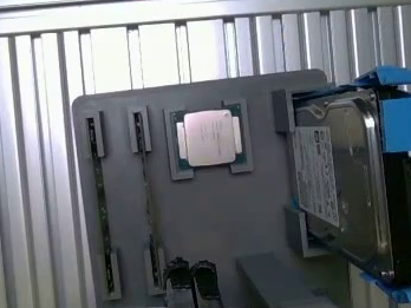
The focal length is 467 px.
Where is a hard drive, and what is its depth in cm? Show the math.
Position in the image: (359, 191)
Opposite edges: (350, 90), (365, 269)
Size in the image = sqrt((365 - 350)**2 + (269 - 90)**2) = 180 px
Real size ~ 9.8 cm
Distance = focal length * real size / size in the image = 467 * 9.8 / 180 = 25.4 cm
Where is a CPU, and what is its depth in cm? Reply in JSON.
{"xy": [207, 141], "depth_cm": 36.2}
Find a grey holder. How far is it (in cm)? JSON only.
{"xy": [248, 212], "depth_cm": 37.6}
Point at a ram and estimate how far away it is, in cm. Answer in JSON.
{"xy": [103, 208], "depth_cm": 36.9}
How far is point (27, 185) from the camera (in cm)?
37.9
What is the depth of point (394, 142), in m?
0.224
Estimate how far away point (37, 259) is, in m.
0.379
